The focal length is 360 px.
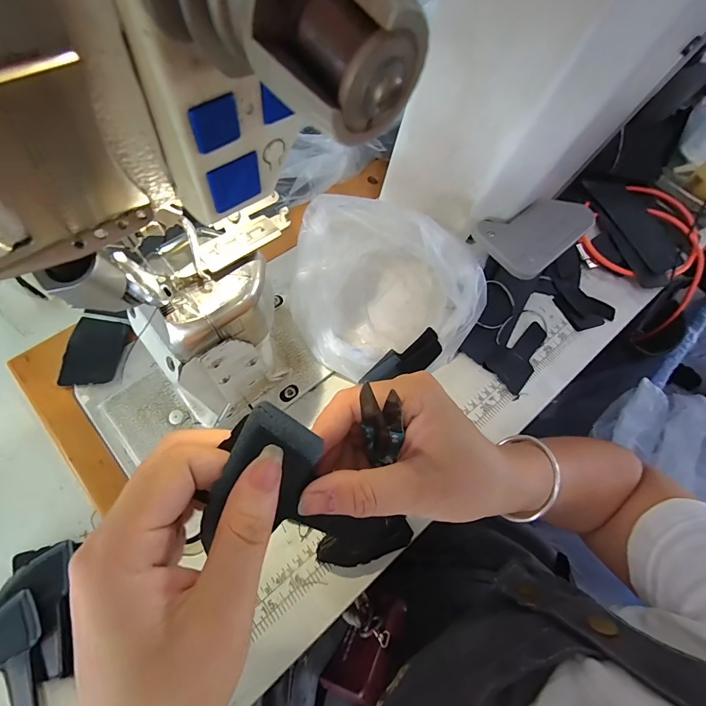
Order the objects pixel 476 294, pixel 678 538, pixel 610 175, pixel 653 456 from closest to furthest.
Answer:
pixel 678 538 < pixel 476 294 < pixel 610 175 < pixel 653 456

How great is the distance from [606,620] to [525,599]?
0.054m

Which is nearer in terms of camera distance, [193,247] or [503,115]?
[193,247]

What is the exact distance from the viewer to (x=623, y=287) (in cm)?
41.1

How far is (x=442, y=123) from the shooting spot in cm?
29.0

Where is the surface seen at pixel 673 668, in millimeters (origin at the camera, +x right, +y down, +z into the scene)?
(161, 159, 179)

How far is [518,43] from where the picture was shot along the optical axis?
221mm

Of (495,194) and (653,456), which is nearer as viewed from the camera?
(495,194)

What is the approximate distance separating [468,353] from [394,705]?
0.288 metres

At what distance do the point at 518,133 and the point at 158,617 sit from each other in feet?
1.080

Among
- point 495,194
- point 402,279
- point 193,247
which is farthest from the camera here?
point 402,279

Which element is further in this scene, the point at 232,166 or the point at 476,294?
the point at 476,294

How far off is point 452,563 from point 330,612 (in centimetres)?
20.3

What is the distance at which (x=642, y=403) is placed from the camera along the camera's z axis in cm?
52.5

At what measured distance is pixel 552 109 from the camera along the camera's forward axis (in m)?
0.228

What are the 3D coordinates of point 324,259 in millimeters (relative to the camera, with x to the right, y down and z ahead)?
(-26, -86, 325)

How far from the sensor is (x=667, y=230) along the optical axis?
425 mm

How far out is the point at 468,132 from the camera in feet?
0.917

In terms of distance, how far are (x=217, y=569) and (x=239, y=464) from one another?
0.036m

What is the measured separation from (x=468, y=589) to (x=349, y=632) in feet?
0.420

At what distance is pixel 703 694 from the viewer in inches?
6.42

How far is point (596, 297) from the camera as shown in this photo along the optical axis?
0.408m

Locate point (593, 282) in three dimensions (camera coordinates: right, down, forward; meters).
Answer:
(0.281, -0.082, 0.415)
